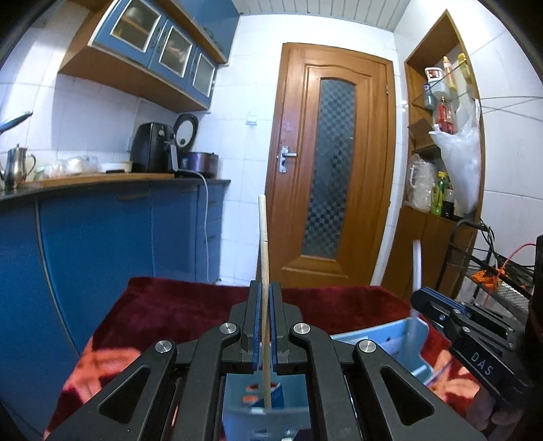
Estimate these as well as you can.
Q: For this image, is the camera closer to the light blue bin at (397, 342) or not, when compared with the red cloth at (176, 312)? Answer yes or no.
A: yes
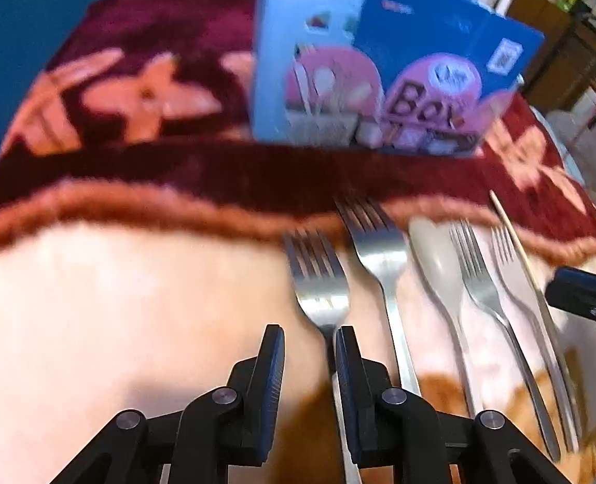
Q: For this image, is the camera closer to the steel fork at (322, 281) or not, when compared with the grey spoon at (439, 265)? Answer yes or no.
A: yes
